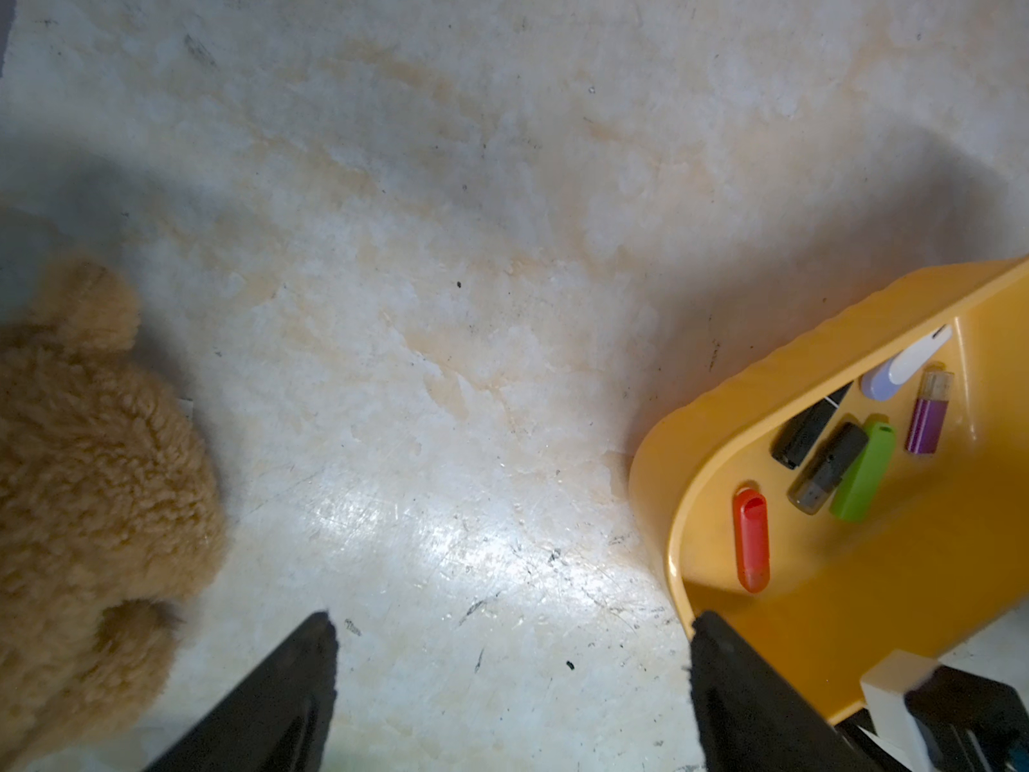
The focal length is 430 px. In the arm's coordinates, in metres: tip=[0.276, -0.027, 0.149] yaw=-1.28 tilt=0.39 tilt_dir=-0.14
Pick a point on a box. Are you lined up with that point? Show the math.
Box: pixel (993, 549)
Going straight down, the gripper lands at: (481, 457)
Offset right in the picture ≈ 0.260 m
Offset up in the picture ≈ -0.044 m
Picture right, in the arm's axes = (cos(yaw), sin(yaw)) = (cos(-1.28), sin(-1.28)) = (0.287, -0.958)
Picture up, in the arm's axes = (-sin(yaw), cos(yaw)) = (0.958, 0.287)
Move = offset right × picture right + offset up × picture up = 0.260 × (0.287, -0.958) + (-0.044) × (0.958, 0.287) = (0.032, -0.262) m
New position = tip + move = (0.276, -0.027) + (0.032, -0.262) = (0.308, -0.289) m
Distance to move = √(0.032² + (-0.262)²) = 0.264 m
Lined up (within 0.02 m)? 0.264 ≥ 0.02, so no
